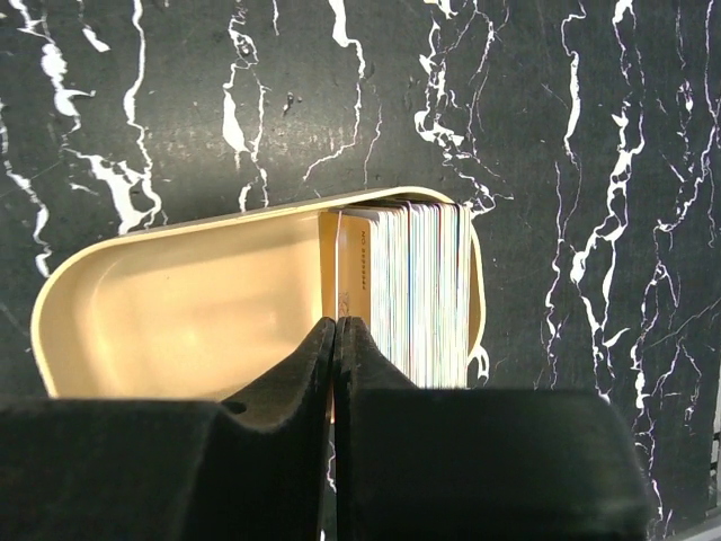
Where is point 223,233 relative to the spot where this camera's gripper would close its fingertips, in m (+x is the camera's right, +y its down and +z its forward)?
(-0.057, -0.036, 0.060)

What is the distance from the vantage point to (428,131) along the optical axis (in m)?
0.24

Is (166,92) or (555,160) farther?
(555,160)

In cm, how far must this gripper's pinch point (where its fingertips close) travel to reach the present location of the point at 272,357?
9.1

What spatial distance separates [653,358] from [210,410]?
1.206ft

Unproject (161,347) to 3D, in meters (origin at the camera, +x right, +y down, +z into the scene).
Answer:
(-0.096, 0.035, 0.212)

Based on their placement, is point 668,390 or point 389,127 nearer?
point 389,127

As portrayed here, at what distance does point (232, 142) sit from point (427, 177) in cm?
10.3

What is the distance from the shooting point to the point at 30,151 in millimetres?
187

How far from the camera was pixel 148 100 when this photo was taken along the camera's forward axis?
19.7 cm

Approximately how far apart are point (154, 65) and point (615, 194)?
0.27 m

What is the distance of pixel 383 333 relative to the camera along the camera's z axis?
16.8cm

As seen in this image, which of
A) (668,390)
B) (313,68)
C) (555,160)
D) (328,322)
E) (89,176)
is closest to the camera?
(328,322)

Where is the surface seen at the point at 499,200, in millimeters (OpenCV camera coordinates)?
(81, -44, 260)

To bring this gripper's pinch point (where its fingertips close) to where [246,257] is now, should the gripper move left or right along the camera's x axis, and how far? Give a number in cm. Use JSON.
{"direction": "left", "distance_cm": 4.8}

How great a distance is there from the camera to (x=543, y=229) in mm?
273

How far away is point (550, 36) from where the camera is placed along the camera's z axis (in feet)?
0.82

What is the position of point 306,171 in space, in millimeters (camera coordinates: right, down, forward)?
(-27, -52, 223)

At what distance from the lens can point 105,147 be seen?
19.5cm

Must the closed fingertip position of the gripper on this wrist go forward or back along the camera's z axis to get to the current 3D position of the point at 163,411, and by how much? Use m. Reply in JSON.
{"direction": "back", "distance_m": 0.116}

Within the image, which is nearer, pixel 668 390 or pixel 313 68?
pixel 313 68

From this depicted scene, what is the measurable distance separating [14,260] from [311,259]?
0.13m

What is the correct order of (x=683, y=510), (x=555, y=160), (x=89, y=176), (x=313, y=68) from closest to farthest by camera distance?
(x=89, y=176) < (x=313, y=68) < (x=555, y=160) < (x=683, y=510)

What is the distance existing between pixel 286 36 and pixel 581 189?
0.641 feet

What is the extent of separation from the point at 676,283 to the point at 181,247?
0.33 m

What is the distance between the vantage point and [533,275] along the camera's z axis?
0.907ft

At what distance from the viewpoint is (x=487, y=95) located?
0.24 m
